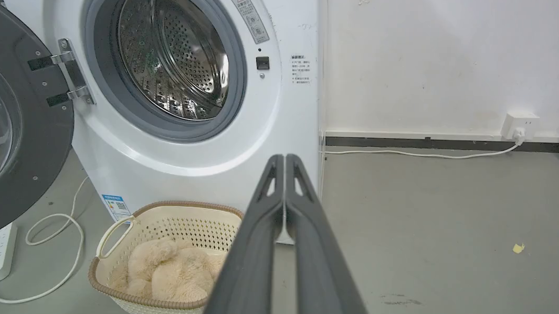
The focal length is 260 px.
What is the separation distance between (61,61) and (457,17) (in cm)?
105.5

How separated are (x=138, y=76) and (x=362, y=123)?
0.793 metres

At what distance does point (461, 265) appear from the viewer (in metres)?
0.617

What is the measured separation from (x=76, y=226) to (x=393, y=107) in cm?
117.0

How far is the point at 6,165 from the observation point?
457 mm

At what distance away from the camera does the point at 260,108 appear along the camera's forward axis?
1.596ft

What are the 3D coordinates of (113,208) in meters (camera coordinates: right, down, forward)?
(-0.478, 0.149, 0.735)

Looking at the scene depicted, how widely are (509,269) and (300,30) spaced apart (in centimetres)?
71.4

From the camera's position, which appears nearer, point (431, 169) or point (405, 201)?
point (405, 201)

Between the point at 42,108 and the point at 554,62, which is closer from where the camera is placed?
the point at 42,108

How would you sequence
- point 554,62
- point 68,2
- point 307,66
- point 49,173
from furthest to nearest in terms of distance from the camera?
point 554,62
point 49,173
point 68,2
point 307,66

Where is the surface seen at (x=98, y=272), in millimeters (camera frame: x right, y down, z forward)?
(-361, 232, 510)

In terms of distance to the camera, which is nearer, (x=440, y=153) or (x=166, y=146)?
(x=166, y=146)

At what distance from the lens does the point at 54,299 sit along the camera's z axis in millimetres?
610

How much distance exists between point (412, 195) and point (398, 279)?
0.315 m

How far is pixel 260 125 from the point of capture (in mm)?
504

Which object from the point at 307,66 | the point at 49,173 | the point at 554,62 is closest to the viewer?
the point at 307,66

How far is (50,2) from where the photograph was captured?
448mm

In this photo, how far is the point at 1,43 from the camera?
1.317 feet

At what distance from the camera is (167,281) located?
0.520m

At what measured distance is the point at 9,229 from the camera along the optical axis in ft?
2.584

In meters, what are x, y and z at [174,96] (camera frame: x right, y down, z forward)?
(-0.316, -0.184, 0.765)

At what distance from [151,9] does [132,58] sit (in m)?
0.129
